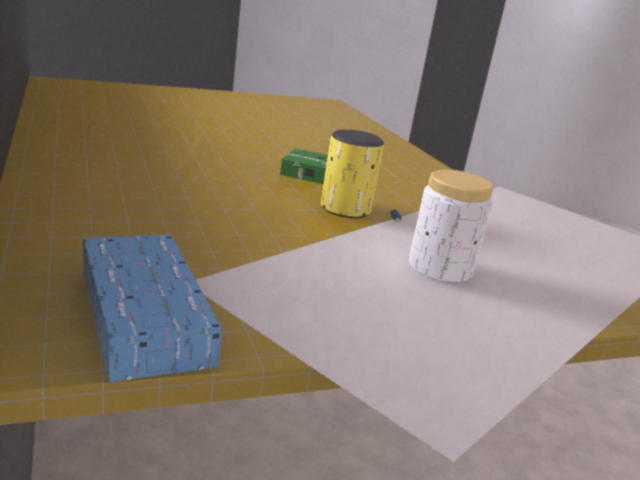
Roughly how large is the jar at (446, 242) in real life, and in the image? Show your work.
Actual size ≈ 13.0 cm
Edges: (437, 281), (464, 172)
Size in pixels = √((464 − 437)² + (281 − 172)²) = 112 px
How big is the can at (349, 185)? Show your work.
Actual size ≈ 12.0 cm
Edges: (344, 217), (359, 131)
Size in pixels = √((359 − 344)² + (217 − 131)²) = 87 px
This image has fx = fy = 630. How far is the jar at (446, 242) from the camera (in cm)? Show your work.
Depth = focal length × actual size ÷ size in pixels = 630 × 13.0 ÷ 112 = 73.1 cm
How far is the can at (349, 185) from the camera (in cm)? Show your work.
Depth = focal length × actual size ÷ size in pixels = 630 × 12.0 ÷ 87 = 86.9 cm
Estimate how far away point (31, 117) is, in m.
1.108
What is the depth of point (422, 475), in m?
1.490
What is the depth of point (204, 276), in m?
0.660
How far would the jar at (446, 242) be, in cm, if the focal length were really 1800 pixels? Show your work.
Depth = focal length × actual size ÷ size in pixels = 1800 × 13.0 ÷ 112 = 208.9 cm
